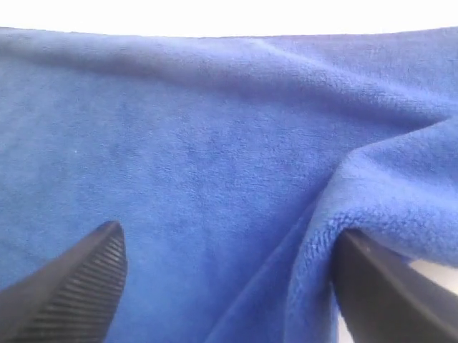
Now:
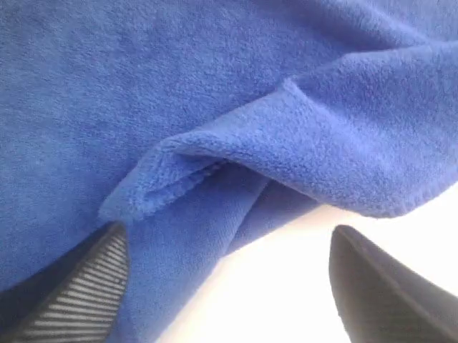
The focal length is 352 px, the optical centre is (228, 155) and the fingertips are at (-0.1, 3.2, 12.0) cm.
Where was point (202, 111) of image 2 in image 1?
[258, 199]
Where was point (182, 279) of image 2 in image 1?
out of view
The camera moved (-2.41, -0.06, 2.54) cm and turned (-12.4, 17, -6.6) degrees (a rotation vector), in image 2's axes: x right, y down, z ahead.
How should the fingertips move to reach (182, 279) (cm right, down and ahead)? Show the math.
Same point in image 1: out of view, so can't triangulate
Depth ~ 14.6 cm
Right of the camera = (x - centre x) * depth / focal length = (182 - 228) * 14.6 / 352 = -1.9 cm
Down from the camera = (y - centre y) * depth / focal length = (279 - 155) * 14.6 / 352 = 5.1 cm
Offset = (right, down, depth) - fingertips = (-1.9, 5.1, 14.6) - (-0.1, 3.2, 12.0) = (-1.8, 1.9, 2.6) cm
Between the fingers? no
